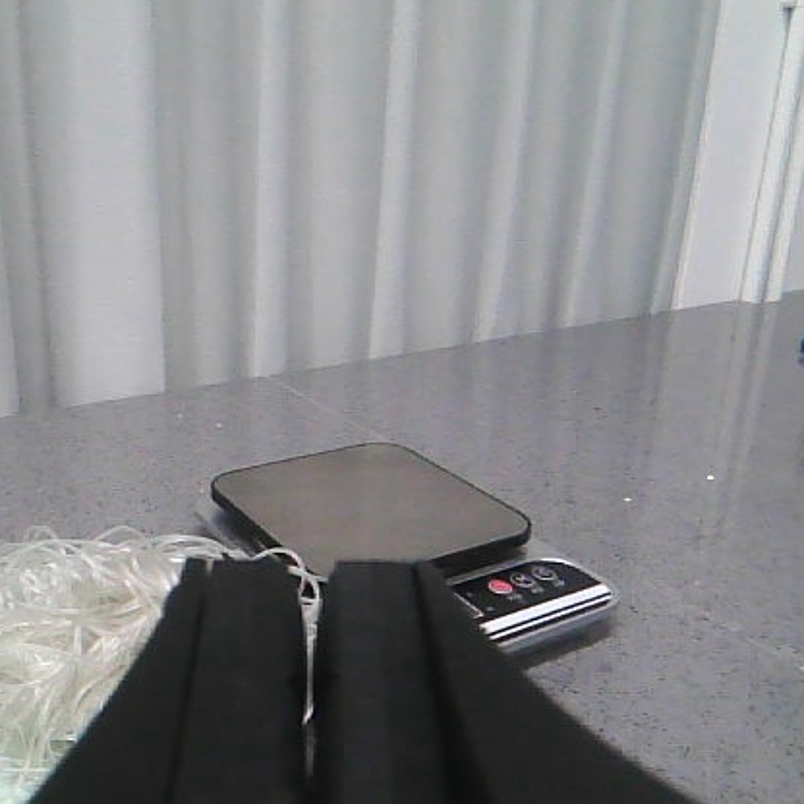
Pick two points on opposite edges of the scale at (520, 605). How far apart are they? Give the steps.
Real size: about 22.2 cm
Opposite edges: (245, 467), (611, 608)
Apparent size = sqrt((611 - 245)^2 + (608 - 467)^2) = 392 px
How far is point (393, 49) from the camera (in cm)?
83.6
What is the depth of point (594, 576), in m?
0.480
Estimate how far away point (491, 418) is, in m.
0.771
